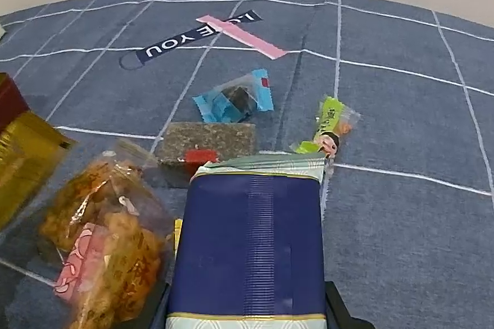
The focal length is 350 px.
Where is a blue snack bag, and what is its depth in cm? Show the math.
Pixel: (240, 97)
Edge pixels: (199, 112), (269, 88)
Apparent span = √((269 - 199)² + (112 - 88)²) = 74 px
True span ≈ 5.5 cm
Depth = focal length · true span / apparent span = 350 · 5.5 / 74 = 26.0 cm
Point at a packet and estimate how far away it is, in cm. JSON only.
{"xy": [336, 120], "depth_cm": 23.0}
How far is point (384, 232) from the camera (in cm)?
19.3
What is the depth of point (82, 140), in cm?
25.8
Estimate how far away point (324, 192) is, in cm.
21.1
